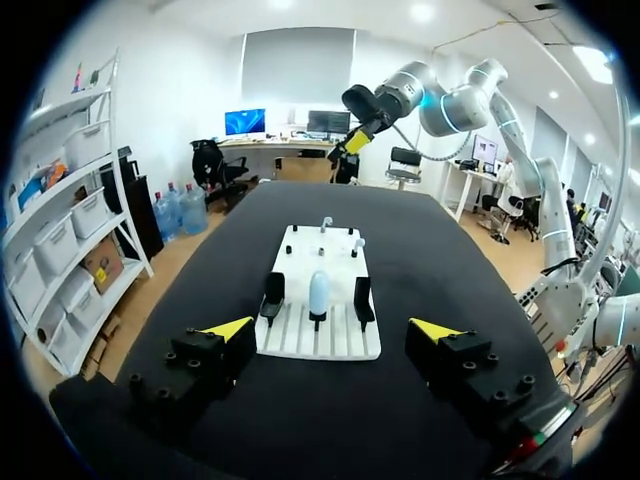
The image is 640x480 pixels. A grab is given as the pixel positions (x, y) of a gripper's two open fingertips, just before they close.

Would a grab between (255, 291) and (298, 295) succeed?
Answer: Yes

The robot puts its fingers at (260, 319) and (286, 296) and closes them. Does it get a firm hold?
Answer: No

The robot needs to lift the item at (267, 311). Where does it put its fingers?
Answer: [[257, 302], [291, 305]]

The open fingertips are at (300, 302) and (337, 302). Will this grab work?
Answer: Yes

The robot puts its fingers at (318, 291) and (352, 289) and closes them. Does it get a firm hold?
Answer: No

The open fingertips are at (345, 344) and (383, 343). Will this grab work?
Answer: No

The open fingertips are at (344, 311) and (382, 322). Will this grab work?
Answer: Yes

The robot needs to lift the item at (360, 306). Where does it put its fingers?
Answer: [[346, 308], [376, 308]]

